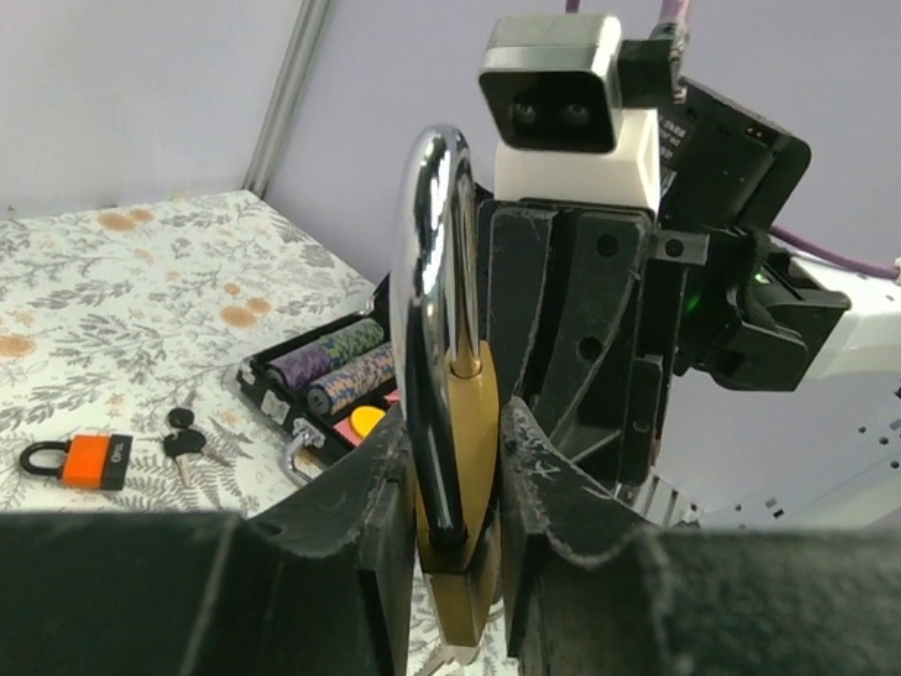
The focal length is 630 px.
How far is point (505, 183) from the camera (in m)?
0.229
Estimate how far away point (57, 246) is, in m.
0.678
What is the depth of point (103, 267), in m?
0.683
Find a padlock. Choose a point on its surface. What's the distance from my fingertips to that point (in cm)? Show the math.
Where the fingertips would meet: at (455, 411), depth ≈ 14.9 cm
Padlock: at (94, 452), depth ≈ 47.9 cm
Forward = object depth - fingertip depth = 47.9 - 14.9 = 33.0 cm
Right of the fingertips ≈ -28.2 cm
Down from the fingertips ≈ 7.4 cm
Total distance = sqrt(forward^2 + right^2 + down^2) = sqrt(33.0^2 + (-28.2)^2 + 7.4^2) = 44.0 cm
